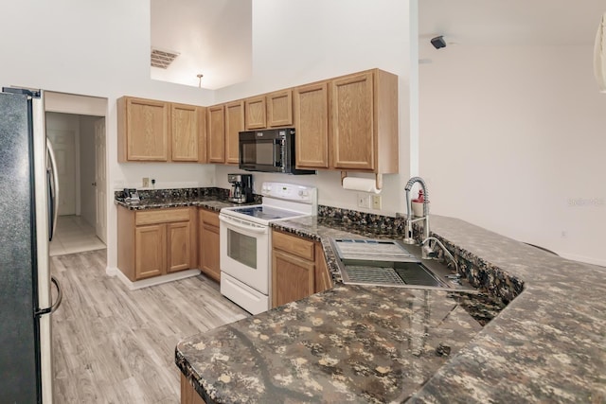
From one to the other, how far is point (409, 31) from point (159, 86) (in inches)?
129

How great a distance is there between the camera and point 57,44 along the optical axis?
3.70m

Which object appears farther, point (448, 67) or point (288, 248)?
point (448, 67)

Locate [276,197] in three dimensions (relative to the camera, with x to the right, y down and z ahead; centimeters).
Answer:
(-28, -5, 360)

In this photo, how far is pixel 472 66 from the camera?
534 centimetres

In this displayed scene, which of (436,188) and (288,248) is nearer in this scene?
(288,248)

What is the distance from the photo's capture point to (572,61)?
486 cm

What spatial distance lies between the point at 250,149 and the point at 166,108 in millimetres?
1384

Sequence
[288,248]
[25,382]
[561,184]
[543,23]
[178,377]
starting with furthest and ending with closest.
[561,184], [543,23], [288,248], [178,377], [25,382]

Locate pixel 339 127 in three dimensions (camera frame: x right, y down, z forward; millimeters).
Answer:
(296, -607, 2693)

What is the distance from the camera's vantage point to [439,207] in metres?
5.72

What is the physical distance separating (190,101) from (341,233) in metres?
3.25

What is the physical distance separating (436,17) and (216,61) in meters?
3.77

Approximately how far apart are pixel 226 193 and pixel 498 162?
14.0ft

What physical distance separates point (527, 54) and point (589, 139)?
5.07 feet

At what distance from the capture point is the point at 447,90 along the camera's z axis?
5.54 meters

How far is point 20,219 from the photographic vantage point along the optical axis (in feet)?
4.68

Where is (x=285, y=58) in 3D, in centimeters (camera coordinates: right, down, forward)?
(-19, -160, 369)

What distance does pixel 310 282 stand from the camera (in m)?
2.51

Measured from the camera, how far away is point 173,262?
3.96 m

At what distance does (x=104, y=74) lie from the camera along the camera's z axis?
4.00 m

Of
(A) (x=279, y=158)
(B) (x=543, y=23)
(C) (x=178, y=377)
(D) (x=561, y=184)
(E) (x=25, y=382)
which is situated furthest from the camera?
(D) (x=561, y=184)

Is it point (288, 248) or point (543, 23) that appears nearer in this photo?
point (288, 248)
